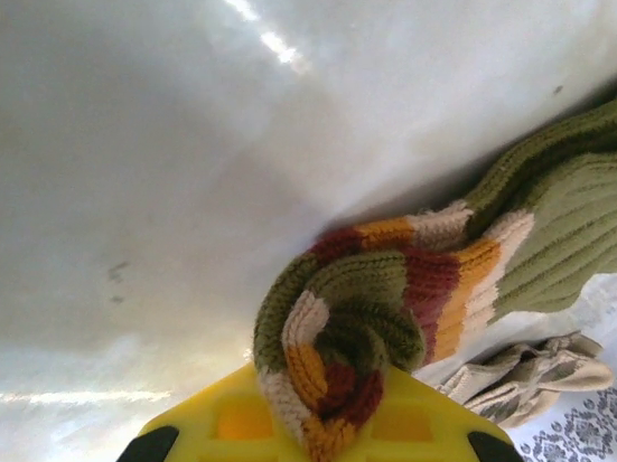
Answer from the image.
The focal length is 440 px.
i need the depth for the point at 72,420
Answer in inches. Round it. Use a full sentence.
The distance between the lens and the point at 72,420 is 3 in.
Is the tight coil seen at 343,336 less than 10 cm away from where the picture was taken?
yes
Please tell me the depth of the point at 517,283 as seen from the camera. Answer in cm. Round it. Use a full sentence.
The depth of the point at 517,283 is 12 cm.
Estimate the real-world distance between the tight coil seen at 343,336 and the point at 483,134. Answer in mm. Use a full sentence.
The straight-line distance between the tight coil seen at 343,336 and the point at 483,134 is 44 mm.
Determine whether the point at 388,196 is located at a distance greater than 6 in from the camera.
no
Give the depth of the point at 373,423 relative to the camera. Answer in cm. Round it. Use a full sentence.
From the lens, the point at 373,423 is about 7 cm away.
